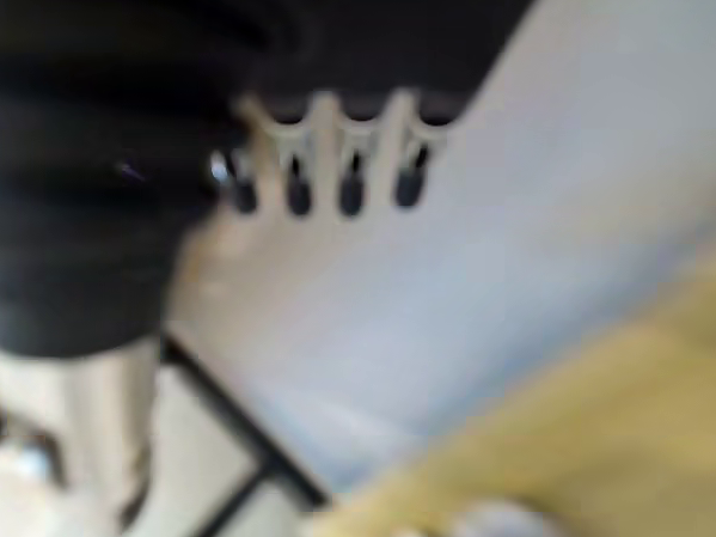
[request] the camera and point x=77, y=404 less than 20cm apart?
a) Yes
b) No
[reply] a)
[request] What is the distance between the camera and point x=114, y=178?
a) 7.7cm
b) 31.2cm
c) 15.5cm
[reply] a)
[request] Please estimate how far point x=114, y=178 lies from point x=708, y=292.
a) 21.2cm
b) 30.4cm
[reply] a)
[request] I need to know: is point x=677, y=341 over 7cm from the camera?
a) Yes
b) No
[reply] a)
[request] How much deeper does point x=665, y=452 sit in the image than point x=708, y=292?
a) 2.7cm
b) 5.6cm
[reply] a)
